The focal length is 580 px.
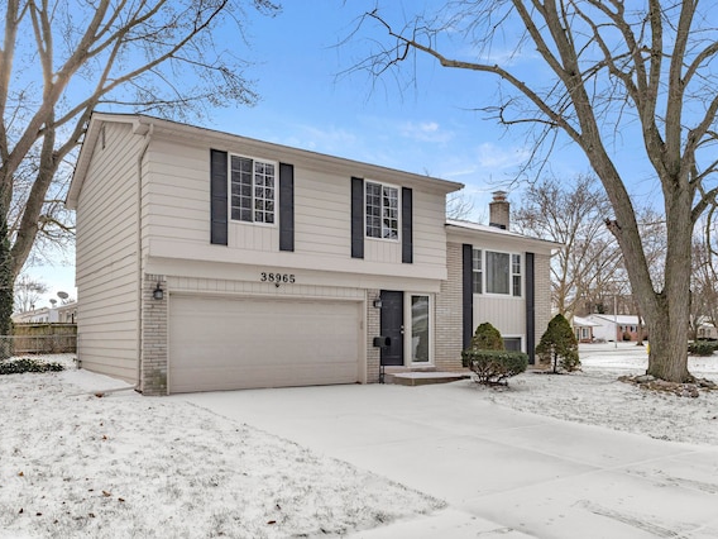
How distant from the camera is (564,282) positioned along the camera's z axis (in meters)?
30.8

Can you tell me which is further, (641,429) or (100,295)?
(100,295)

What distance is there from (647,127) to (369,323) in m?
7.55

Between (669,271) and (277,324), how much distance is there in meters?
8.61

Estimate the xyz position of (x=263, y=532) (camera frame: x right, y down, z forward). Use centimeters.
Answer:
(-65, 180, 402)

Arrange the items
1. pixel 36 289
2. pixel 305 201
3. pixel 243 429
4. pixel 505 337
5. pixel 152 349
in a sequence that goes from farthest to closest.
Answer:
1. pixel 36 289
2. pixel 505 337
3. pixel 305 201
4. pixel 152 349
5. pixel 243 429

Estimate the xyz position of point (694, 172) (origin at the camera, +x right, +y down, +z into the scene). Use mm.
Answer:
(7989, -2302, 13795)

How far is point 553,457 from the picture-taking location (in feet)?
21.1

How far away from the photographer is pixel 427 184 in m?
14.4

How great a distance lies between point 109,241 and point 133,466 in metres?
8.98

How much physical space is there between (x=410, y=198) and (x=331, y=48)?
13.2 ft

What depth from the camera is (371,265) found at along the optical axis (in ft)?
43.8

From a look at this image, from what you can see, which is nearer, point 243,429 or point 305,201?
point 243,429

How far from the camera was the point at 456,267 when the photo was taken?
15444mm

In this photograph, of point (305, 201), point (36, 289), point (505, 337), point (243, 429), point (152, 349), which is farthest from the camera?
point (36, 289)

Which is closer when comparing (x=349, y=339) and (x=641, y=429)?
(x=641, y=429)

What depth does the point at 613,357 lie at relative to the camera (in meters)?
28.1

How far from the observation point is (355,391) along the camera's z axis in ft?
38.7

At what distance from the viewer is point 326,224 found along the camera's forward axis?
12.8m

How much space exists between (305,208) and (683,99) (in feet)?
28.2

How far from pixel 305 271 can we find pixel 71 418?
5.70m

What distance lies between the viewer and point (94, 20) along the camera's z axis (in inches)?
749

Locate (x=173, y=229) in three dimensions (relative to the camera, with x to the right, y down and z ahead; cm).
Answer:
(-338, -73, 1070)
